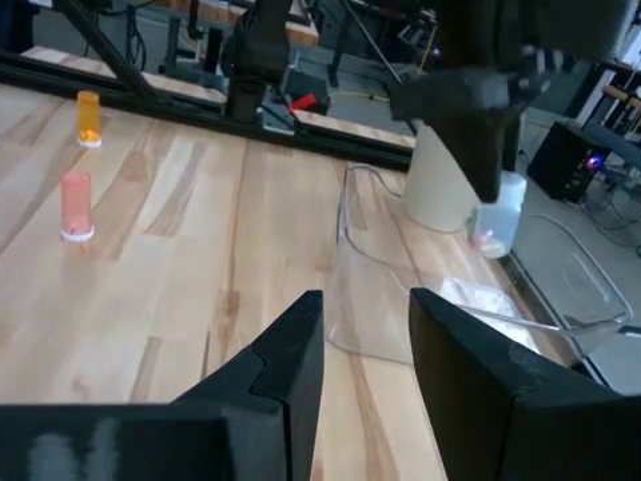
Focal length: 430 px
What's the distance to the point at [589, 344] from the camera position?
=> 35.4 centimetres or so.
i need the depth for the point at [470, 40]
=> The point at [470, 40] sits about 25.9 centimetres away.
Please compute the straight-line distance between the point at [613, 324] and the point at [366, 123].
=> I get 321.1 centimetres.
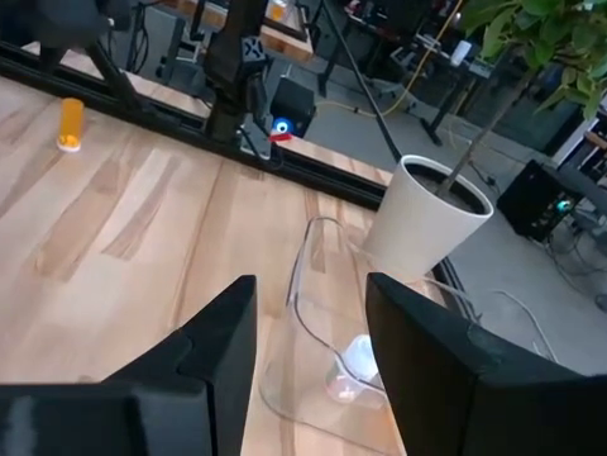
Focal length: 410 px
What's the distance to the point at [94, 309] from the camera position?
=> 34.8 centimetres or so.
i need the depth for the point at [433, 101]
=> The point at [433, 101] sits about 463.1 centimetres away.
Please compute the straight-line distance between the point at [579, 307] and the point at [62, 85].
=> I get 316.4 centimetres.
